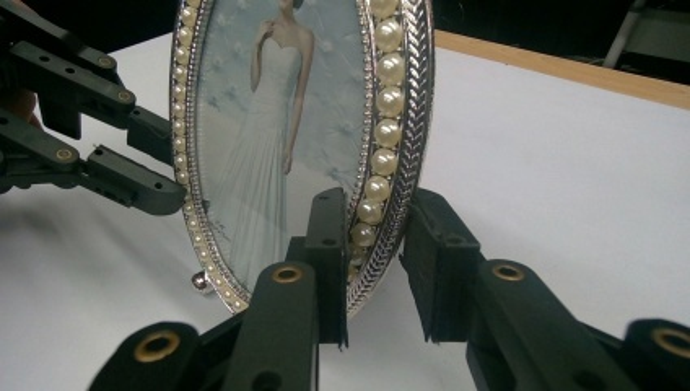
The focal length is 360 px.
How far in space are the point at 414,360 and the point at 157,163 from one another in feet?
0.750

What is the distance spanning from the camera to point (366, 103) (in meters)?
0.091

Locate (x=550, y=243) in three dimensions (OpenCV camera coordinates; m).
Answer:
(0.118, 0.028, 0.202)

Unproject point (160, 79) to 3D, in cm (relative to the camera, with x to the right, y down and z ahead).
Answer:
(-19.3, -12.2, 36.9)

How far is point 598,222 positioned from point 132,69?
1.485 feet

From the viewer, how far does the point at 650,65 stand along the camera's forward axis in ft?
4.295

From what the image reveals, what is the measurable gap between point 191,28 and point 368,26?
113 millimetres

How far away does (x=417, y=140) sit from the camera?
0.283 feet

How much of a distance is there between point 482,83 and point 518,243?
19.3 cm

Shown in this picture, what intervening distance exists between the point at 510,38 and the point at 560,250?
1621mm

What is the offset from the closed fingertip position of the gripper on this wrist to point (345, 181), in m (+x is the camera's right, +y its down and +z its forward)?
(-0.008, -0.011, -0.003)

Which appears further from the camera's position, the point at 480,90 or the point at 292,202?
the point at 480,90

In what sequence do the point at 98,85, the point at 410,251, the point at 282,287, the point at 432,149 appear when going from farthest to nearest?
the point at 432,149 > the point at 98,85 > the point at 410,251 > the point at 282,287

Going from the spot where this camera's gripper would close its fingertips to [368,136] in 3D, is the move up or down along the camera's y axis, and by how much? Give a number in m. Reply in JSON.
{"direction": "up", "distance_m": 0.022}

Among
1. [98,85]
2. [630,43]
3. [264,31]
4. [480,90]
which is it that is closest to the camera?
[264,31]

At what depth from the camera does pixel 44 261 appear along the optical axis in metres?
0.206

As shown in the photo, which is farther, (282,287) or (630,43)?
(630,43)

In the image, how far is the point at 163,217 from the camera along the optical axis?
0.747 ft

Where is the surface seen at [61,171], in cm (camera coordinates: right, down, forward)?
(-11.9, -1.0, 14.8)

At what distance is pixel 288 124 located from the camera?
0.134m

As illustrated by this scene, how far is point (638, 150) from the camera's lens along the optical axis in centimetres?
25.9

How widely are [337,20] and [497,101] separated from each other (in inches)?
10.11

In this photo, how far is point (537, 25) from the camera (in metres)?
1.457

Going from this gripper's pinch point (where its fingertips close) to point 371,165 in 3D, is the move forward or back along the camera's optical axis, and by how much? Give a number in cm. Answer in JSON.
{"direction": "back", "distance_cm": 2.2}

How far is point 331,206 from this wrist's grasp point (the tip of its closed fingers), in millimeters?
23

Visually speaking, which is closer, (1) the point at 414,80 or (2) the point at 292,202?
(1) the point at 414,80

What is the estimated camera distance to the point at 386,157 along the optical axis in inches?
3.49
